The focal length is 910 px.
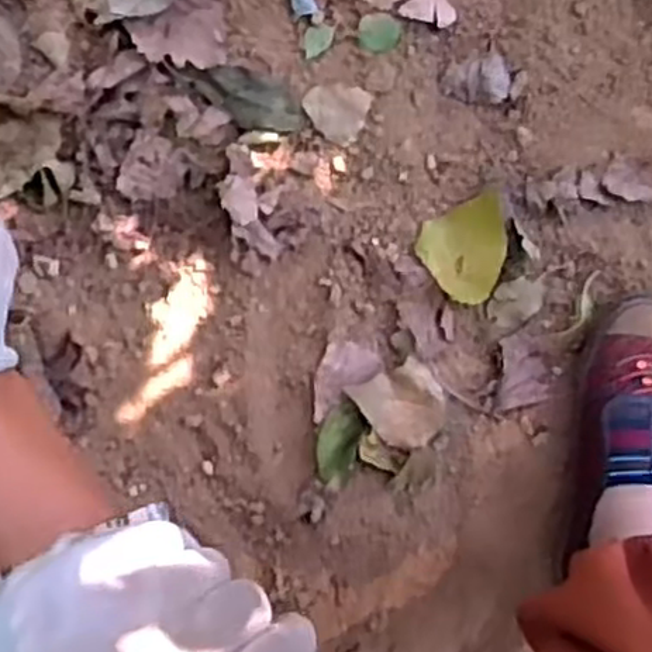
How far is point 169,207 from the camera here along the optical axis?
68.6 centimetres

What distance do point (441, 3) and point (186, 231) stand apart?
0.257 meters

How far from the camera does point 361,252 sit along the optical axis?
681 mm

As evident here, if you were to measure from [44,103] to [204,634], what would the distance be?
17.96 inches

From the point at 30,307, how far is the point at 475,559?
14.84 inches

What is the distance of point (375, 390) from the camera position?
0.667 meters

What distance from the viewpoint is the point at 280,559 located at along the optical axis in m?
0.703

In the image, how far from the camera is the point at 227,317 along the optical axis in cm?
69.4

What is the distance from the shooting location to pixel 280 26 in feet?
2.234

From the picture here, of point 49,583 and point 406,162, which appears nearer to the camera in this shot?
point 49,583

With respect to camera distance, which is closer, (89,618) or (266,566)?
(89,618)

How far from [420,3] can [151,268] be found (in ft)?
0.929

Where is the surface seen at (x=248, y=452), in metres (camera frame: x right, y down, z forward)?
(-0.055, 0.093, 0.702)

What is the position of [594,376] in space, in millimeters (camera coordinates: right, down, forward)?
(195, 37, 641)

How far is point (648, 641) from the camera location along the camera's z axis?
1.180 feet

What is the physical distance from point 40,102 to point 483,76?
31.4 cm

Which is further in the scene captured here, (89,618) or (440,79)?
(440,79)

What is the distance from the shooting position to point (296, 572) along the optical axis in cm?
70.0

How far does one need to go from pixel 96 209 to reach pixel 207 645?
45.2 centimetres

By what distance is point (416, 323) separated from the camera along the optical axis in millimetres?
677

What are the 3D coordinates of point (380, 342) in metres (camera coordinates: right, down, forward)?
(0.043, 0.012, 0.688)
